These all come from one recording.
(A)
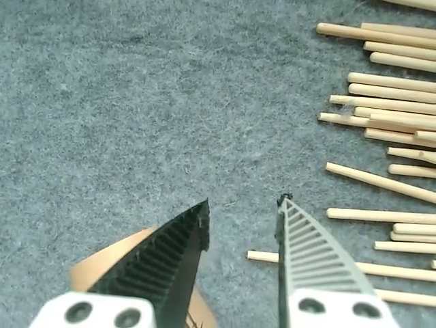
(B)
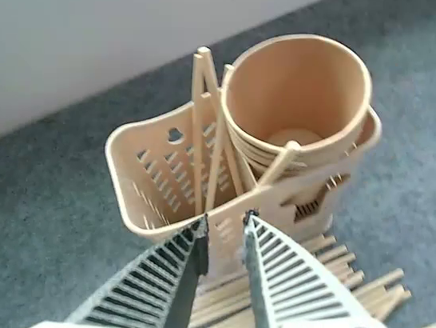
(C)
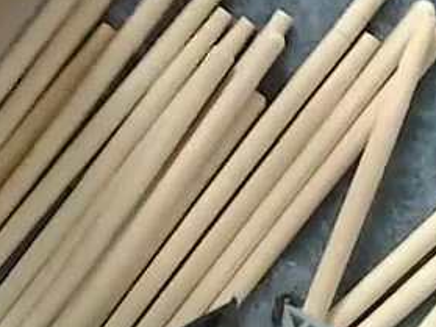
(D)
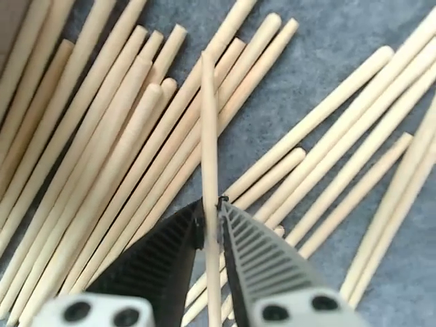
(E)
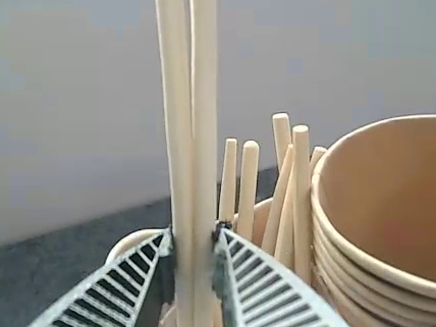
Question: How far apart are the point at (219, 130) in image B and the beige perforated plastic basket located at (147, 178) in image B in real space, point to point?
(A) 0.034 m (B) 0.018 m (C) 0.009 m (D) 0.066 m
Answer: D

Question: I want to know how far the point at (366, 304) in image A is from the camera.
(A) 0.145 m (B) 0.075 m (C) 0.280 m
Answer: B

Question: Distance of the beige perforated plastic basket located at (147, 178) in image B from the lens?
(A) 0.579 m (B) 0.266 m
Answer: B

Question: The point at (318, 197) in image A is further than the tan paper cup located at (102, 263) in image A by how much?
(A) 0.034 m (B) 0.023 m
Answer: A

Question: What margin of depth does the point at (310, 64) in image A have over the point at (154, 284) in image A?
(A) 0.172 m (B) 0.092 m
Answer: B

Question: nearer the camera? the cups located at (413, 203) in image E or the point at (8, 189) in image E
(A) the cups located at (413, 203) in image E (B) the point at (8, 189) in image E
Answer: A

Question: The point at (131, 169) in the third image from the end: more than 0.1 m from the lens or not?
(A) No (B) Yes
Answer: B

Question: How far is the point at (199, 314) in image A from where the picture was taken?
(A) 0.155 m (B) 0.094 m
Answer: A

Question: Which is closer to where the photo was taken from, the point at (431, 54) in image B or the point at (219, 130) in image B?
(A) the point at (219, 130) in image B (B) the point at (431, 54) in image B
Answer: A

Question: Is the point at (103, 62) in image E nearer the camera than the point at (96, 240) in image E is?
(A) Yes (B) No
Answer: A

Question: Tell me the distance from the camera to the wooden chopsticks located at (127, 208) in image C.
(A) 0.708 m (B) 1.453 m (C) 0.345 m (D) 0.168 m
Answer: D

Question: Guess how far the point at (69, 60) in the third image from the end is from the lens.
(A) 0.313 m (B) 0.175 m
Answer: B

